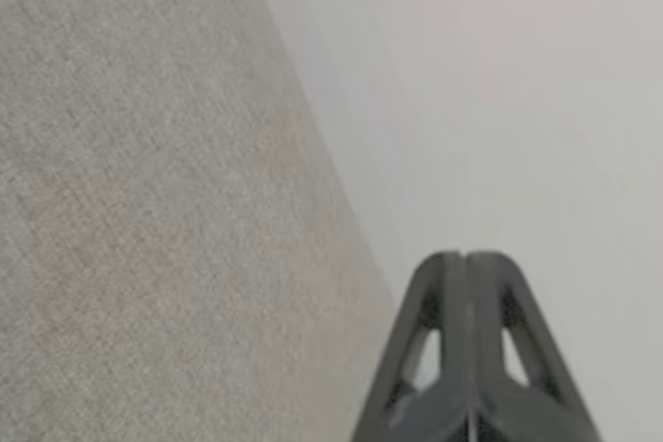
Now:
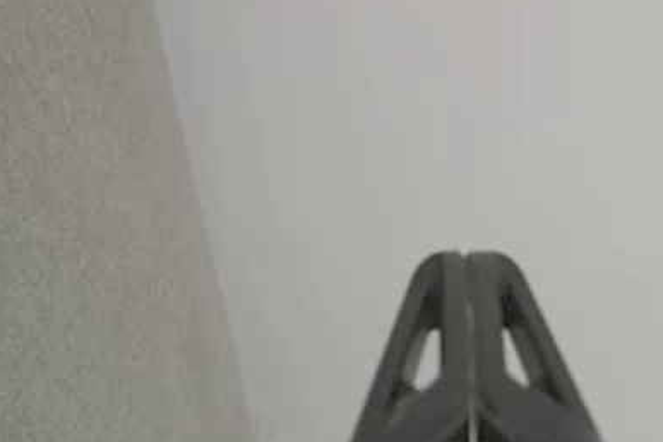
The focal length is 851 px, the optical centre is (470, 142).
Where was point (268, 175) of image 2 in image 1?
[432, 228]
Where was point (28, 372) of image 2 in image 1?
[255, 435]
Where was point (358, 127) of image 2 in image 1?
[508, 167]
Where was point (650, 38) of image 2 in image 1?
out of view
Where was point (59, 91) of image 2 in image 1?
[238, 184]
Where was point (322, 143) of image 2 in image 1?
[477, 188]
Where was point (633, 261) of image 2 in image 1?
out of view
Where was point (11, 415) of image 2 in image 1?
out of view
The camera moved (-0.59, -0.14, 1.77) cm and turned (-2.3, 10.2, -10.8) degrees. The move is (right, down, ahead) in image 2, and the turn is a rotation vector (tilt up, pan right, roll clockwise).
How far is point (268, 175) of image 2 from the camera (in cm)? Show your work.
Same point in image 1: (432, 228)
Lens distortion: small
Corrected for the turn = (432, 228) rotated by (2.3, -10.2, 10.8) degrees = (266, 172)
Shift in y = 172 - 175 = -3 px, too small to triangulate
Estimated depth: about 66.1 cm
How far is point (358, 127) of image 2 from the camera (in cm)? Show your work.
Same point in image 1: (508, 167)
Lens distortion: small
Corrected for the turn = (508, 167) rotated by (2.3, -10.2, 10.8) degrees = (355, 125)
Shift in x = 355 - 358 = -3 px, too small to triangulate
Estimated depth: about 63.4 cm
